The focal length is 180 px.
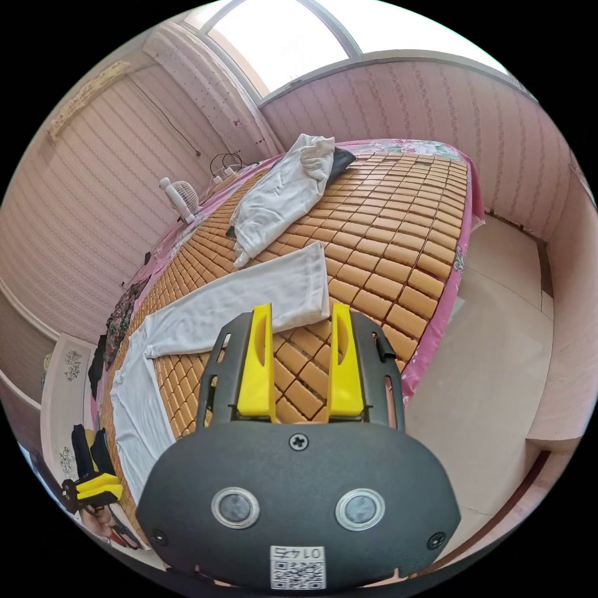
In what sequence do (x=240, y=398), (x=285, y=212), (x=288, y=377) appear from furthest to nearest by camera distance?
(x=285, y=212) > (x=288, y=377) > (x=240, y=398)

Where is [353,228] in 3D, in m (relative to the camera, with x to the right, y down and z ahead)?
(0.084, -0.115, 0.243)

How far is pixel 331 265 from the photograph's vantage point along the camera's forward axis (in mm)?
233

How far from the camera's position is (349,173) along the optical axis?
0.339 metres

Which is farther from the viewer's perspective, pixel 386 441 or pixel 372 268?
pixel 372 268

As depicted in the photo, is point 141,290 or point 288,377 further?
point 141,290

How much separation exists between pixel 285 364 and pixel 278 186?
1.260 feet

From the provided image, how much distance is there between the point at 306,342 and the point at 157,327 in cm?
49.0

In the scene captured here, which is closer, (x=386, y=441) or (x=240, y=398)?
(x=386, y=441)

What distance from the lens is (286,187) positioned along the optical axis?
0.346 m

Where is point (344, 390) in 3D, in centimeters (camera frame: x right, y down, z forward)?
(1.9, 3.4, 6.3)

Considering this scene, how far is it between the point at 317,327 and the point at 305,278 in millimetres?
76

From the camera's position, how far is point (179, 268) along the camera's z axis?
0.564m

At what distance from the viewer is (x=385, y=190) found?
0.259 metres

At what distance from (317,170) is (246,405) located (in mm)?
416

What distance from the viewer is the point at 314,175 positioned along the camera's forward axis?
31.3 cm

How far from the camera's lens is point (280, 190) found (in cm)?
35.0

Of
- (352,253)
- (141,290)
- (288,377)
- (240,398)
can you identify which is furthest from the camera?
(141,290)

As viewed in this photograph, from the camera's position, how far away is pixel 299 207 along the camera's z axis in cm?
30.9

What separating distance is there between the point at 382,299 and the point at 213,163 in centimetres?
219.5

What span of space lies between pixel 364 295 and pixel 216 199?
102.3 centimetres

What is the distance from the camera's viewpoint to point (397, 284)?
0.176 m

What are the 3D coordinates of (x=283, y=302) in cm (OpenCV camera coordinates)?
(-2.0, -0.4, 24.2)
